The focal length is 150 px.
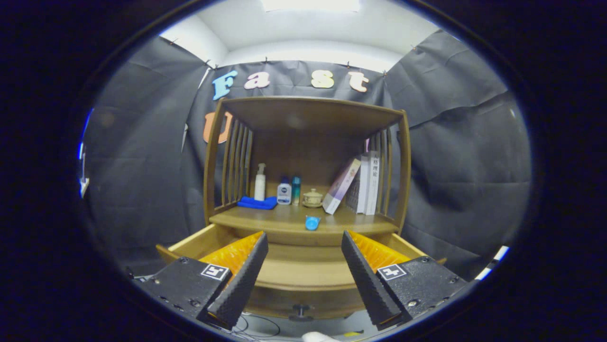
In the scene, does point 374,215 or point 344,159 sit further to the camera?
point 344,159

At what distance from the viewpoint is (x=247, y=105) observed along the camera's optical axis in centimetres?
39.0

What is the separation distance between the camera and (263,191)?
2.113 feet

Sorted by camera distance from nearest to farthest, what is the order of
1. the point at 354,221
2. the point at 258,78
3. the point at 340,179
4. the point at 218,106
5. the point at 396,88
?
1. the point at 218,106
2. the point at 354,221
3. the point at 340,179
4. the point at 396,88
5. the point at 258,78

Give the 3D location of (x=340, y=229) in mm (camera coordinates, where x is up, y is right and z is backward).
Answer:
(-168, 87, -373)

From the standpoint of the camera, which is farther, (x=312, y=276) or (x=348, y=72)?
(x=348, y=72)

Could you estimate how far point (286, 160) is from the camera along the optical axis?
2.270 ft

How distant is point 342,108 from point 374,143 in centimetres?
24.9

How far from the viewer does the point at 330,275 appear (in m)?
0.284

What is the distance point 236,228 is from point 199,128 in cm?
111.1

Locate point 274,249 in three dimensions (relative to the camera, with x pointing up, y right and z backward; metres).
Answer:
(-0.266, -0.102, -0.405)

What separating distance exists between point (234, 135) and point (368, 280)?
1.869 feet

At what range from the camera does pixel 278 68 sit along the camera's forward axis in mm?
1175

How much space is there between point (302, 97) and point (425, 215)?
38.29 inches

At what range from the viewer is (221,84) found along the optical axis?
107.2 cm

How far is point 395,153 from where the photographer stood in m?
1.015

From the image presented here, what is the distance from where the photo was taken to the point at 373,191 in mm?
513
